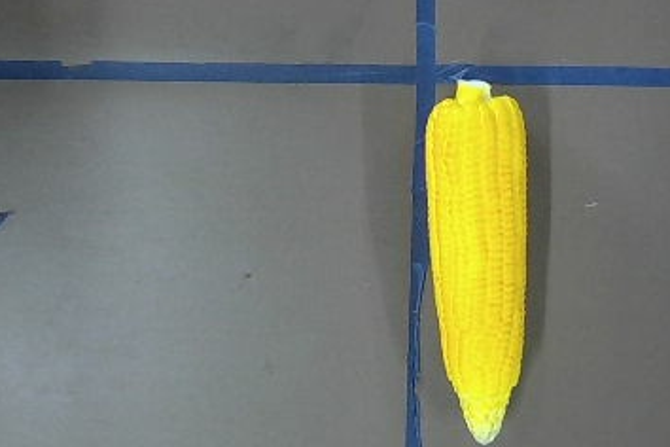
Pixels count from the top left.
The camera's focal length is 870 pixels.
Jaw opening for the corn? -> 0.046 metres.
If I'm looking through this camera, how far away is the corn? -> 0.418 metres.
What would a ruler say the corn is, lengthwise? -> 0.185 metres.
